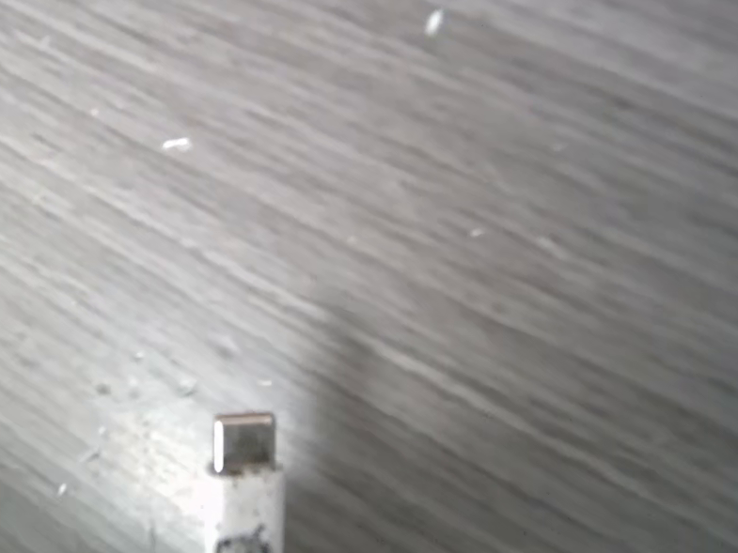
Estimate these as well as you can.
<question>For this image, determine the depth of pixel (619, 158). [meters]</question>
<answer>0.091</answer>
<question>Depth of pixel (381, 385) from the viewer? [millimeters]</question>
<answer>100</answer>
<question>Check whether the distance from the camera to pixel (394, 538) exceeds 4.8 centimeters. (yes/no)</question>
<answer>Yes.</answer>
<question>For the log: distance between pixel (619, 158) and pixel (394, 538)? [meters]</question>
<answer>0.062</answer>
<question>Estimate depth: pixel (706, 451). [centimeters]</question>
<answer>9.5</answer>
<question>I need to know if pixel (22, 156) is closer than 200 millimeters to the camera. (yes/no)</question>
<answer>Yes.</answer>
